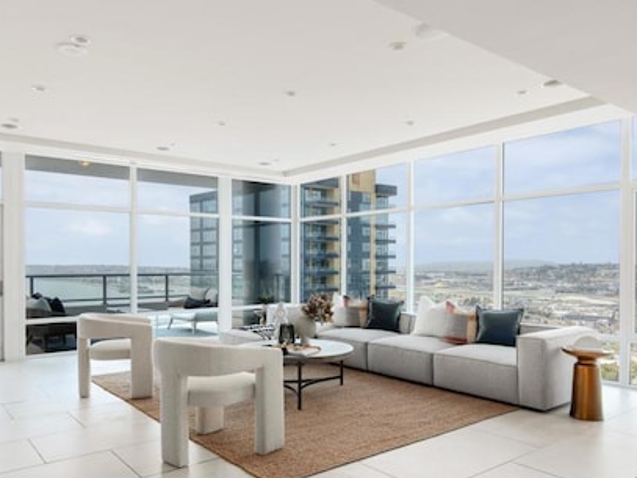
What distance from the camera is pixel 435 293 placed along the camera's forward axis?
752cm

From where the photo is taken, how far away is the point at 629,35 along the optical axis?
284 cm

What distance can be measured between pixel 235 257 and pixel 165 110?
4252 millimetres

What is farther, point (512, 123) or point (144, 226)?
point (144, 226)

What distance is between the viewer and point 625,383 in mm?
5638

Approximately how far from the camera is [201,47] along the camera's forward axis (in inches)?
145

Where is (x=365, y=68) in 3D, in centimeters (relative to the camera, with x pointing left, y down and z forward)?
(-35, -128, 413)

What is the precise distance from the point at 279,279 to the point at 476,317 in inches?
178

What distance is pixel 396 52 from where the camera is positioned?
12.5 ft

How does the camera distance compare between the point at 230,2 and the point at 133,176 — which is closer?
the point at 230,2

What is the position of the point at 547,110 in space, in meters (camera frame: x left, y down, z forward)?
(-2.14, -1.20, 5.22)

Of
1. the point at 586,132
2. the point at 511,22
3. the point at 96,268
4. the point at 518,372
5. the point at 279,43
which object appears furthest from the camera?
the point at 96,268

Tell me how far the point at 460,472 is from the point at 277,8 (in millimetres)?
2991

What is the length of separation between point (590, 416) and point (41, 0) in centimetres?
490

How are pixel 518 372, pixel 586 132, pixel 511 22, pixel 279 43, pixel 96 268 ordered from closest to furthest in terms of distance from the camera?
pixel 511 22, pixel 279 43, pixel 518 372, pixel 586 132, pixel 96 268

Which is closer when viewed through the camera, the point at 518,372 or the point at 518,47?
the point at 518,47

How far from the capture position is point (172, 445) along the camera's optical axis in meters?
3.29

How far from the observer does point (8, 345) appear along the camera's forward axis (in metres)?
6.67

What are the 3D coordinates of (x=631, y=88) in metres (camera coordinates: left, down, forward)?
(-2.00, -0.95, 3.59)

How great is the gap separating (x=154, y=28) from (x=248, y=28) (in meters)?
0.59

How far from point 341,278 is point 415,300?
1579mm

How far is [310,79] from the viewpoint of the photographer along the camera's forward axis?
14.3 feet

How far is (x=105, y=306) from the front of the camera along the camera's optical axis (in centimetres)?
760
